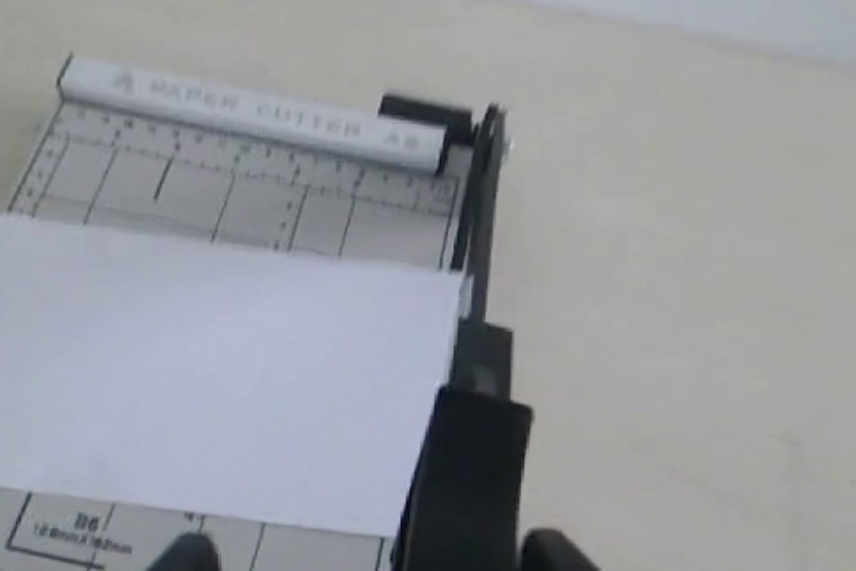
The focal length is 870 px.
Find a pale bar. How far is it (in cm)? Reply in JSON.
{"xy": [249, 110], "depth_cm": 38.5}
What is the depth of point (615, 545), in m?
0.341
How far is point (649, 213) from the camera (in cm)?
42.6
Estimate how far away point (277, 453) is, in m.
0.312
